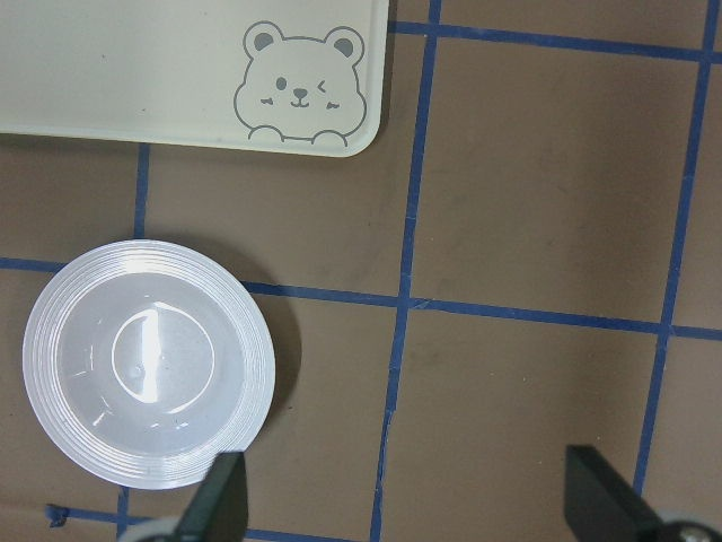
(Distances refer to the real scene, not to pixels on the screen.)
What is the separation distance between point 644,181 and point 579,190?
0.06 metres

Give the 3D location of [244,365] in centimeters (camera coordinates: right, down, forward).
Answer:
(-10.5, 8.3, 46.3)

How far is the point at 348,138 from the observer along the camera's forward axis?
0.46m

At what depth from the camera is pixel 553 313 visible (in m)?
0.48

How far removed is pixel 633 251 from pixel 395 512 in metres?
0.33

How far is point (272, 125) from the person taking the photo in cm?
46.3

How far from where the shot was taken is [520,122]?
0.46 metres

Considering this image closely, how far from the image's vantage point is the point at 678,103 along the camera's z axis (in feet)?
1.49

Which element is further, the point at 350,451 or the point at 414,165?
the point at 350,451

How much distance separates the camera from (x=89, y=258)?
44.8cm

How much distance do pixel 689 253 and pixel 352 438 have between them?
0.35m

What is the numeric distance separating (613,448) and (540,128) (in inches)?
11.89

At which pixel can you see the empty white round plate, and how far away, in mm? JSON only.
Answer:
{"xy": [148, 360], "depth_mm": 485}

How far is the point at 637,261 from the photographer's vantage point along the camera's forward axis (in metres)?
0.47

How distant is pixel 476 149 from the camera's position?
46.2cm

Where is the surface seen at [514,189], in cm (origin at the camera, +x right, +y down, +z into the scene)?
(13.4, -7.3, 46.5)
